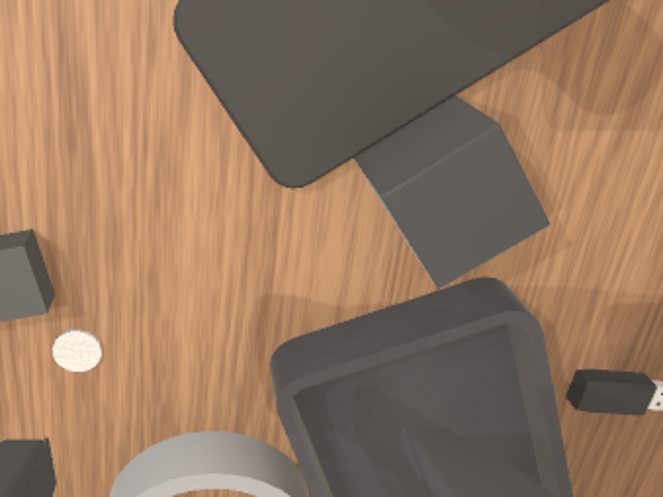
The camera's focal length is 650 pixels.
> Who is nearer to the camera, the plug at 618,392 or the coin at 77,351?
The coin, it seems.
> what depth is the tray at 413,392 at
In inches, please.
Approximately 11.1 in.
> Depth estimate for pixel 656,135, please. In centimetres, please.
Roughly 25.1 cm from the viewpoint.
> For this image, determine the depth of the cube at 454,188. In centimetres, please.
20.0 cm.
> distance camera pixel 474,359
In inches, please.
It's 11.0 in away.
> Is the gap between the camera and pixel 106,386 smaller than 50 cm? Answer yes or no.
Yes.
